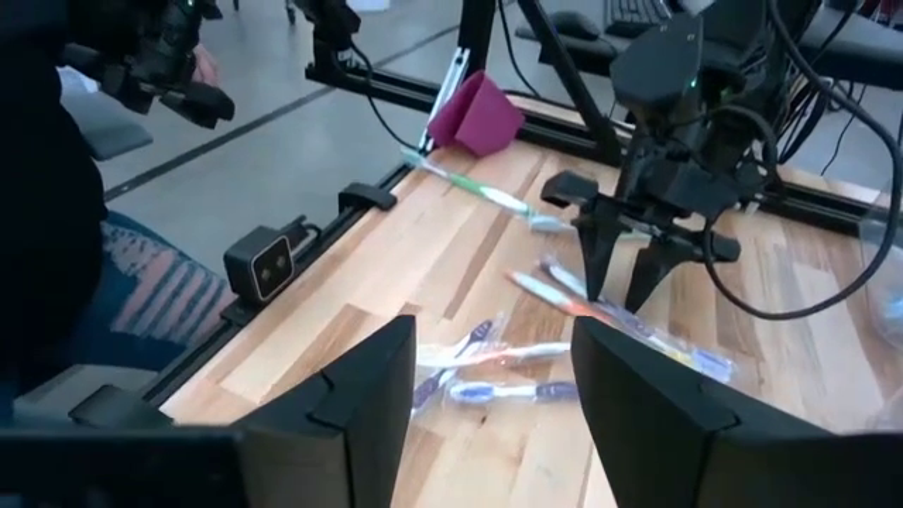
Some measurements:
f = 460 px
From the fingertips, the distance to the toothbrush located at (474,392) comes to twenty-four centimetres.
